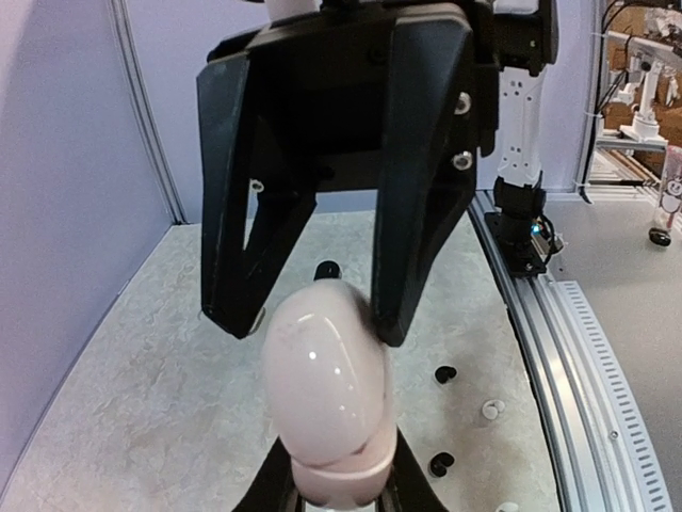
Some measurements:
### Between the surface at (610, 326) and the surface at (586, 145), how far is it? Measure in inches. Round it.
18 inches.

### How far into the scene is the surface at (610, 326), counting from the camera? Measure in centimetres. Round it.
43 centimetres.

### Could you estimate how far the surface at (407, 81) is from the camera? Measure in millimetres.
76 millimetres.

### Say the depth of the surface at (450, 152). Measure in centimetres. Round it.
11 centimetres.

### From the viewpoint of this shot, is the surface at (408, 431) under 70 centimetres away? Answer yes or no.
Yes.

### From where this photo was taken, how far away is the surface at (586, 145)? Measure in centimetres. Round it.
67 centimetres.

